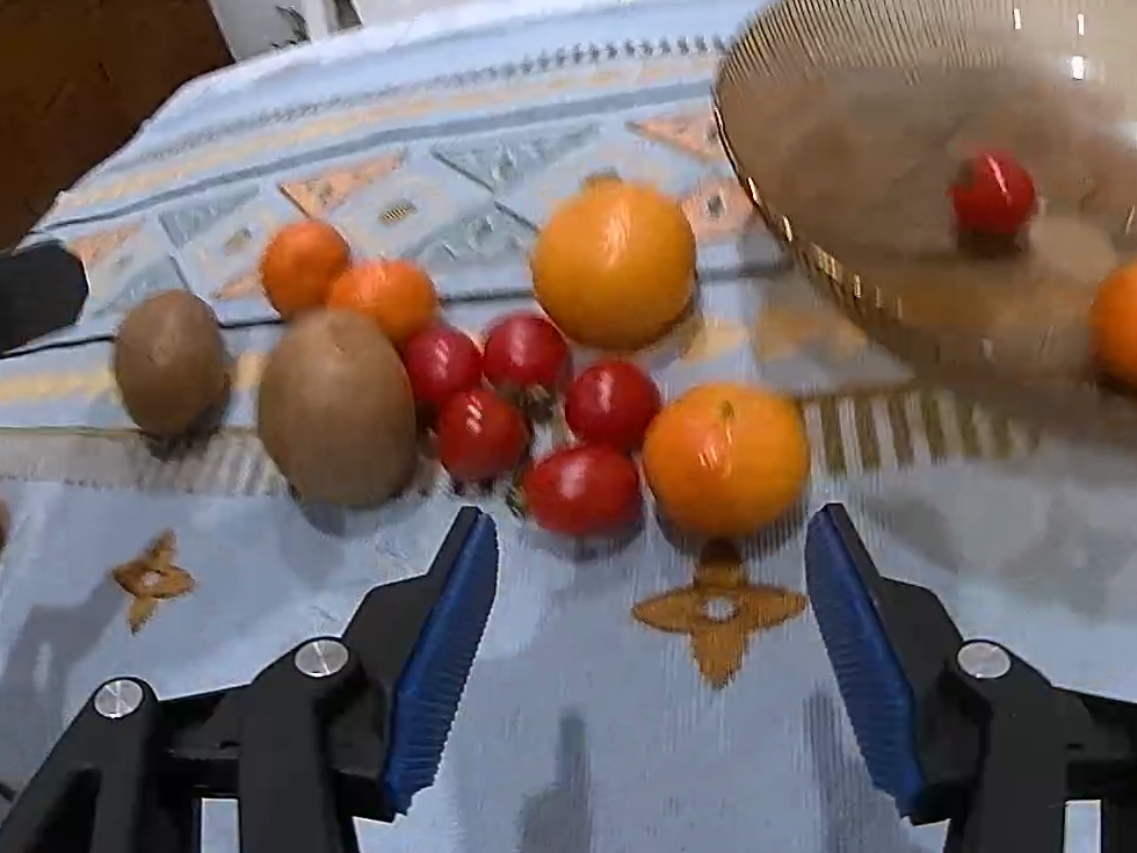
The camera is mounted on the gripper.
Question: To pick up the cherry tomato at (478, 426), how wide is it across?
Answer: around 2.8 cm

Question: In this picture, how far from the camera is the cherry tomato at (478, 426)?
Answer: around 20.9 cm

